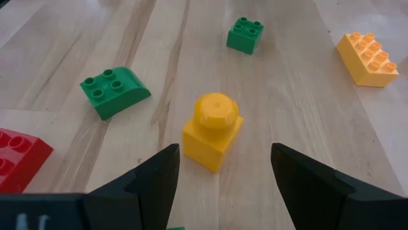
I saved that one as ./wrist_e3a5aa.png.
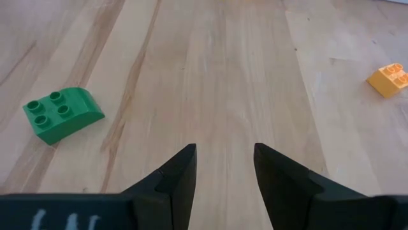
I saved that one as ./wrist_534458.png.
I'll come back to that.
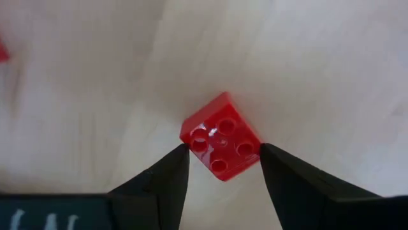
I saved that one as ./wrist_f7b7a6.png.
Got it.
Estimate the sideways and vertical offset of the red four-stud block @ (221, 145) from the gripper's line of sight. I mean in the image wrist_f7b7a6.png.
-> 3mm left; 8mm up
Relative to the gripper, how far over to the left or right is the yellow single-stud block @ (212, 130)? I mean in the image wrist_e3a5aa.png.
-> 7mm left
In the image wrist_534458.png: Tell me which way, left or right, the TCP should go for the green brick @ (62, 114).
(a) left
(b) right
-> a
